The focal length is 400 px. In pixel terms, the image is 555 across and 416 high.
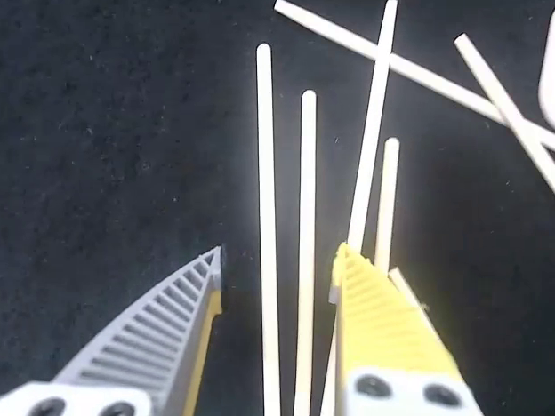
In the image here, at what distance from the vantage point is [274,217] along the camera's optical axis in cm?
15.7

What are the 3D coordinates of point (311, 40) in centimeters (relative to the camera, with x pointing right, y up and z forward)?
(1.5, 7.1, 17.2)

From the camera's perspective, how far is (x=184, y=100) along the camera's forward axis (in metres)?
0.160

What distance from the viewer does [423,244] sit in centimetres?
16.5

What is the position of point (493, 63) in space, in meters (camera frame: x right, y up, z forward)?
(0.096, 0.065, 0.183)

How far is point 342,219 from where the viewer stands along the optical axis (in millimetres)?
161

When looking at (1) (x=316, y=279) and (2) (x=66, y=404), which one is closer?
(2) (x=66, y=404)

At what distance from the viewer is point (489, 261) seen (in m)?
0.167

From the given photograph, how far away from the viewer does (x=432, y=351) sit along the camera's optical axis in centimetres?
8.5

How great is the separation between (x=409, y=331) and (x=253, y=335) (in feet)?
0.239

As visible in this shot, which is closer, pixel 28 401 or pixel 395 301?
pixel 28 401

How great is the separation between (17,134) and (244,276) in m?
0.100

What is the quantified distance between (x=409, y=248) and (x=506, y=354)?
0.181ft

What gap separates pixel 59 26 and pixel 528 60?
0.665 ft

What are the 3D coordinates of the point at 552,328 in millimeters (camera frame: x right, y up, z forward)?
(111, -49, 166)

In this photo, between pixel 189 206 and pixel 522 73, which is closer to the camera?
pixel 189 206

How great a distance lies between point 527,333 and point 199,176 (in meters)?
0.144

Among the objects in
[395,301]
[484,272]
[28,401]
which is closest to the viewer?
[28,401]

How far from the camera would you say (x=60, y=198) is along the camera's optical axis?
14.7 cm

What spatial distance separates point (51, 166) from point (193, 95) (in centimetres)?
5.9

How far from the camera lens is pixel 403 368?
0.263 ft

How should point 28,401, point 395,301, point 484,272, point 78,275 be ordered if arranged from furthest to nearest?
point 484,272 → point 78,275 → point 395,301 → point 28,401

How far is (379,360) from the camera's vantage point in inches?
3.26
